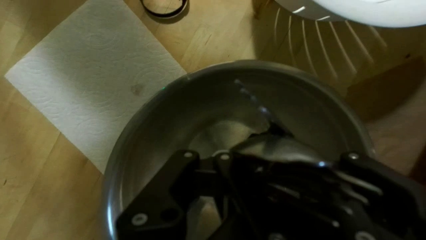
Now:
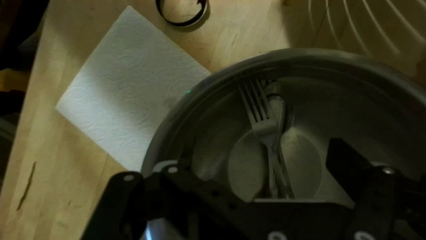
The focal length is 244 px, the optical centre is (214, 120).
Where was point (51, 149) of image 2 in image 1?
out of view
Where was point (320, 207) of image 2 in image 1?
on the gripper
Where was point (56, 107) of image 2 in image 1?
[5, 75]
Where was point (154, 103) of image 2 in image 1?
[121, 87]
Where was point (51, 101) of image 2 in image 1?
[1, 68]
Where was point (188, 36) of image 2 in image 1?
[164, 28]
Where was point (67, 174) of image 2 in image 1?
[7, 150]
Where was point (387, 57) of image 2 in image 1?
[328, 78]
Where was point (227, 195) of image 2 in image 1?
on the gripper
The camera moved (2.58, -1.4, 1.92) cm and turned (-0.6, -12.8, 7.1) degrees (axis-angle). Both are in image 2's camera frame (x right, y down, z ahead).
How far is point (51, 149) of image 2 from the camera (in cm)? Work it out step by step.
Match in image 1: out of view, so can't triangulate
Depth by eye ≈ 34.9 cm
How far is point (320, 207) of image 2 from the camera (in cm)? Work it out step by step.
Match in image 1: it moves with the camera, so can't triangulate
Depth by eye ≈ 9.4 cm
